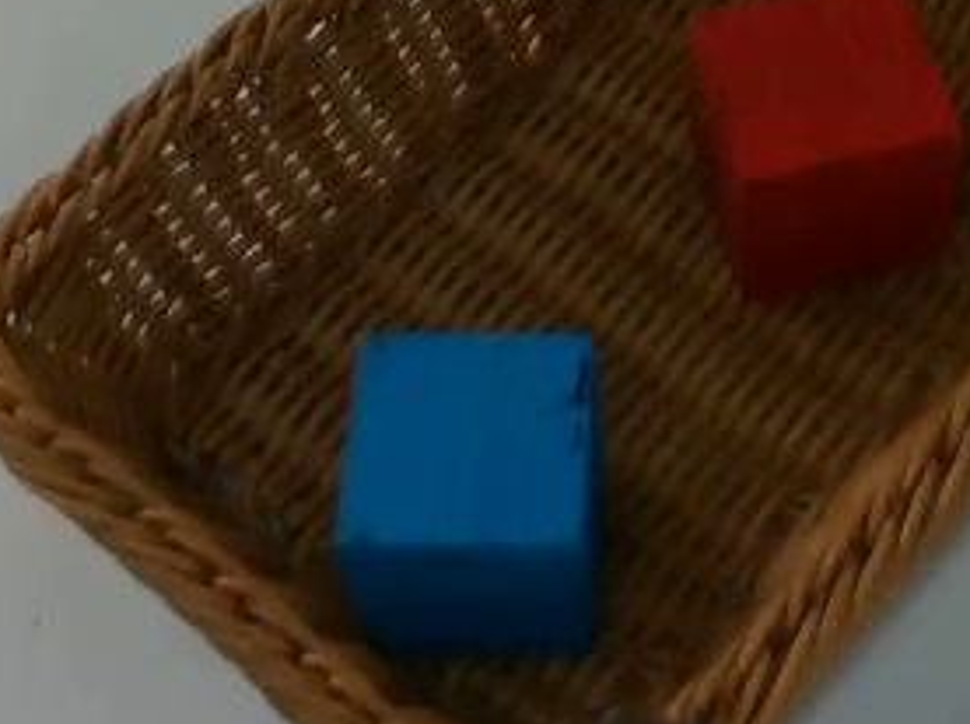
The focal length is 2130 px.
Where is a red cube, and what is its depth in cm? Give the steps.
Location: (828, 113)
Edge pixels: (709, 165), (949, 101)
Size in the image = sqrt((949 - 709)**2 + (165 - 101)**2) = 248 px
Real size ~ 5.3 cm
Depth = focal length * real size / size in the image = 2130 * 5.3 / 248 = 45.5 cm
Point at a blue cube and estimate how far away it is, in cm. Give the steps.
Location: (470, 470)
Edge pixels: (469, 334), (469, 652)
Size in the image = 652 - 334 = 318 px
Real size ~ 6.7 cm
Depth = focal length * real size / size in the image = 2130 * 6.7 / 318 = 44.9 cm
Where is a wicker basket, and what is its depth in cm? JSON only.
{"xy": [432, 138], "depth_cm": 52.1}
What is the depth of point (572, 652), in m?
0.449
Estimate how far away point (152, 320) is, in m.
0.484
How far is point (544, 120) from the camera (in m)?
0.527
